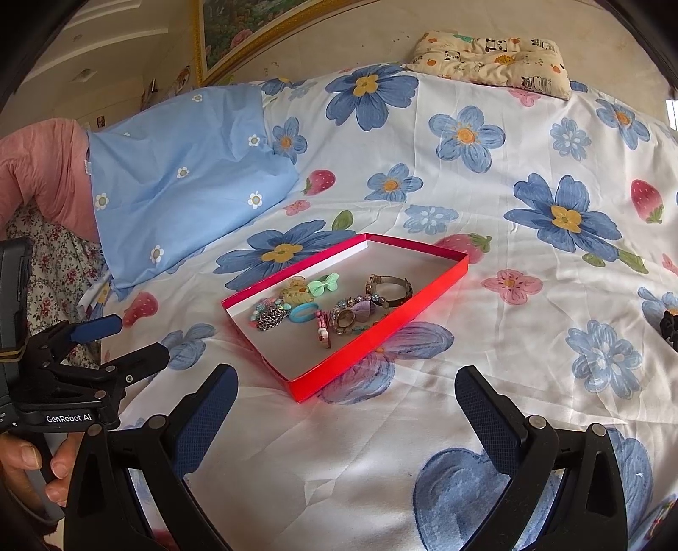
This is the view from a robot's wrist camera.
### Let me know the depth of the point at (363, 109).
Around 0.572 meters

### Range to the point at (444, 267)?
Around 0.358 meters

### Can you see whether the point at (431, 482) or the point at (151, 207) is farther from the camera?
The point at (151, 207)

### please estimate depth for the point at (333, 330)
Around 0.284 meters

